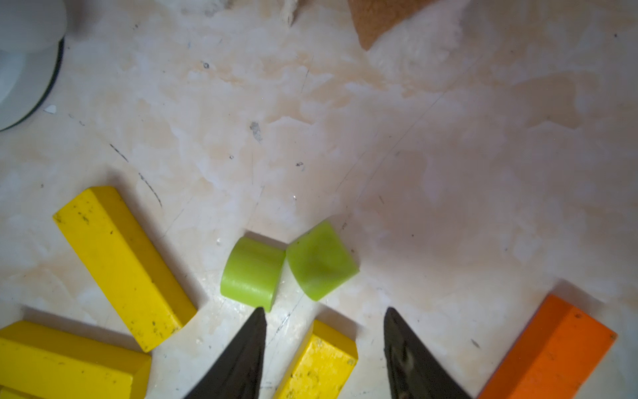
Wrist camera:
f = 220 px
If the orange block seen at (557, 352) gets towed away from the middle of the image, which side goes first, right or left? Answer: right
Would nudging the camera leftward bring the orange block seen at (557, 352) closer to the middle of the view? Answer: no
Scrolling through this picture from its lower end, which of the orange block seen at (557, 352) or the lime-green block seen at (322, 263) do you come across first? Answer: the orange block
